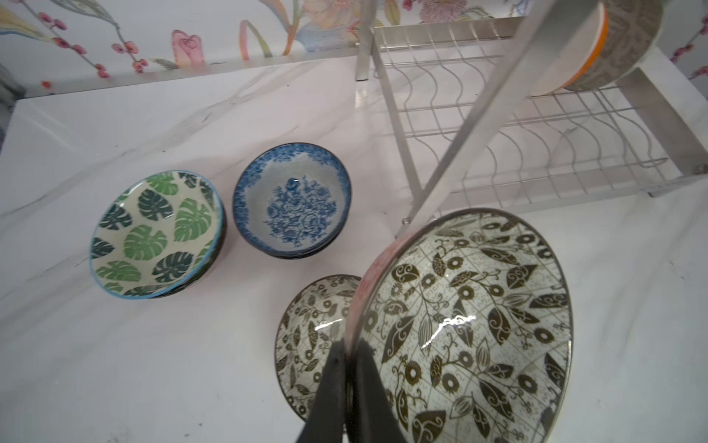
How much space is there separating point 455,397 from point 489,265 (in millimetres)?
70

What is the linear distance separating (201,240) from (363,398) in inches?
10.38

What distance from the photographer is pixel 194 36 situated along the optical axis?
384 millimetres

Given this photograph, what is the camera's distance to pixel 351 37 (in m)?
0.44

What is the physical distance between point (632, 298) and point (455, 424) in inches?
13.19

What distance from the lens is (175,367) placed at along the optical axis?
251 mm

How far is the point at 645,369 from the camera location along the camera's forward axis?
274mm

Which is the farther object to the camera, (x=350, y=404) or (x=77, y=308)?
(x=77, y=308)

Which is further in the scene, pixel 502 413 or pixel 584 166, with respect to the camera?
pixel 584 166

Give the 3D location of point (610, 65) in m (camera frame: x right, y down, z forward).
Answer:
(0.364, -0.197, 0.347)

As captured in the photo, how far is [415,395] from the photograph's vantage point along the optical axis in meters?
0.13

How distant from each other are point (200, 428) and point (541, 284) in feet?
1.00

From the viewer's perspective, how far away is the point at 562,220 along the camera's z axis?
33.2 cm

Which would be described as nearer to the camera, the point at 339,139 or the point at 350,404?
the point at 350,404

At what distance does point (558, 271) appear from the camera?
0.418ft

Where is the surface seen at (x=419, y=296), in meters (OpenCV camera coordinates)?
(0.040, 0.044, 0.145)

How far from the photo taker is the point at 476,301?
14.6cm

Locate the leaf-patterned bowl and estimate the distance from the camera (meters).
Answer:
(471, 322), 0.146 meters
